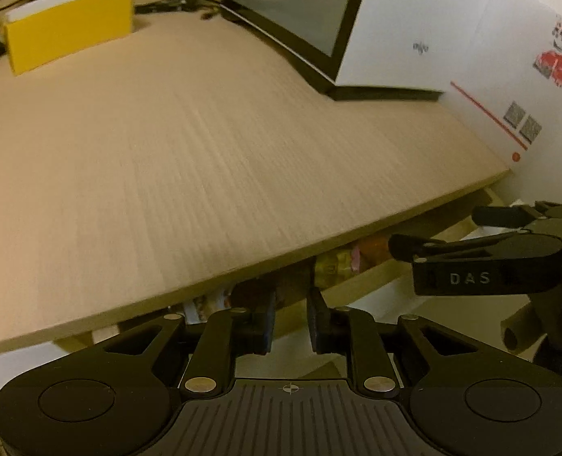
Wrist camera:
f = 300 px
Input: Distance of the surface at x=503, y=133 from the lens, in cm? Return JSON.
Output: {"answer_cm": 29.6}
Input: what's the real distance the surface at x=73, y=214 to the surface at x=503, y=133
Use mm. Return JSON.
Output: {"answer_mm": 448}
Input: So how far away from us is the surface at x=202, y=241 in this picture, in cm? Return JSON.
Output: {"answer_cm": 16.2}
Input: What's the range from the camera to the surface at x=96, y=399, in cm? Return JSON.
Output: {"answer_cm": 4.7}
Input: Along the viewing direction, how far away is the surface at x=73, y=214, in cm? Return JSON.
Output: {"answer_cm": 15.3}
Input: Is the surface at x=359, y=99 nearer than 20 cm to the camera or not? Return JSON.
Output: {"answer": false}
